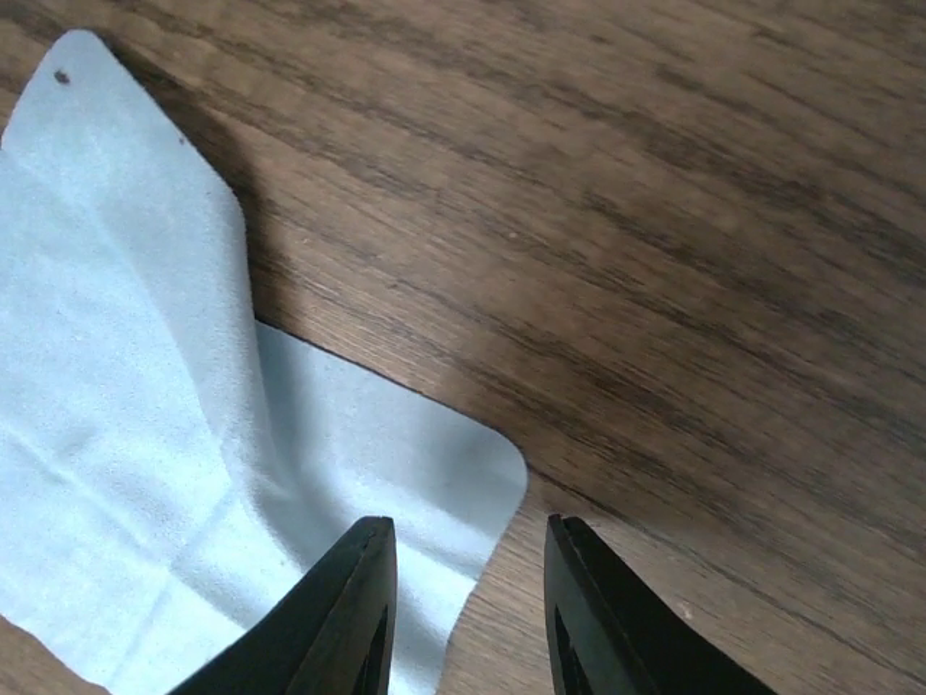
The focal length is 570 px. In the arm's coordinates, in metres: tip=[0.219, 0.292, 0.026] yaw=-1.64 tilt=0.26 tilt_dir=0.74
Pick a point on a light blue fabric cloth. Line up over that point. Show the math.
Light blue fabric cloth: at (191, 452)
Going straight down, the gripper lands at: (483, 508)
Offset right in the image: about -0.062 m
Offset up in the image: about 0.007 m
Image right, in the arm's axes = (cos(yaw), sin(yaw)) = (cos(-1.64), sin(-1.64)) = (-0.069, -0.998)
Image up, in the arm's axes = (-sin(yaw), cos(yaw)) = (0.998, -0.069)
Move = offset right * image right + offset up * image up = -0.062 * (-0.069, -0.998) + 0.007 * (0.998, -0.069) = (0.011, 0.061) m
Goal = tip + move = (0.219, 0.292) + (0.011, 0.061) = (0.230, 0.353) m
Length of the move = sqrt(0.011^2 + 0.061^2) = 0.062 m
Lined up before moving (within 0.02 m)? 0.062 >= 0.02, so no
